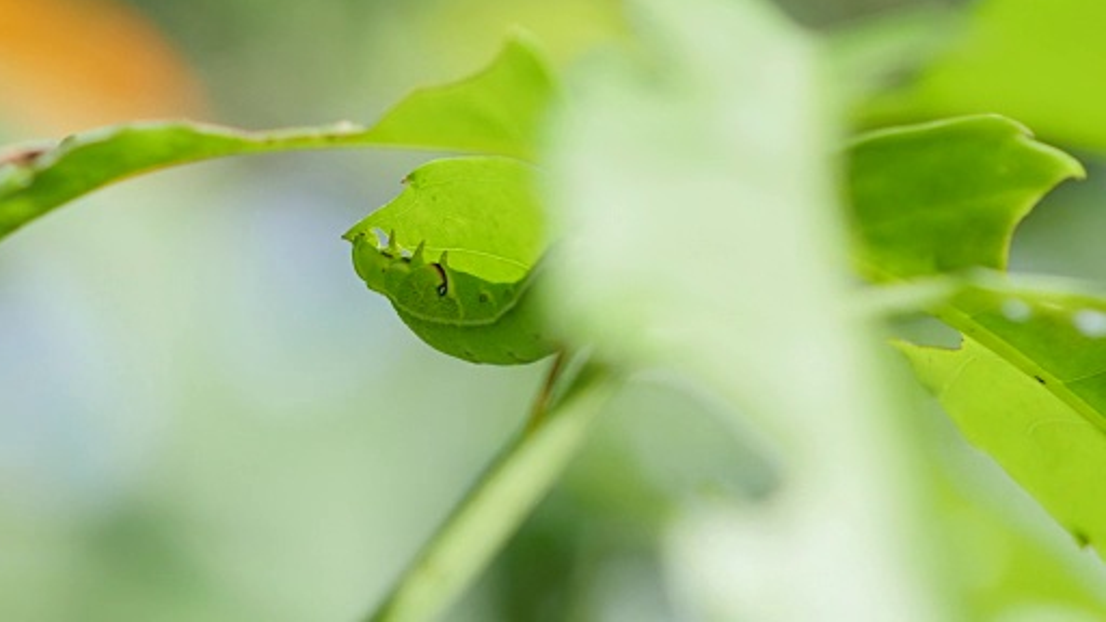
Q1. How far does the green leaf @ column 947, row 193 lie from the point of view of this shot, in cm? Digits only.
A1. 45.6

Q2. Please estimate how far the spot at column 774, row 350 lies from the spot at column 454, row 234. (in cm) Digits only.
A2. 11.9

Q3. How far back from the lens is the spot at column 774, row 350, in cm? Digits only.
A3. 34.6

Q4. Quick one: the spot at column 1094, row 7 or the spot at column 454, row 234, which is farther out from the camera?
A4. spot at column 1094, row 7

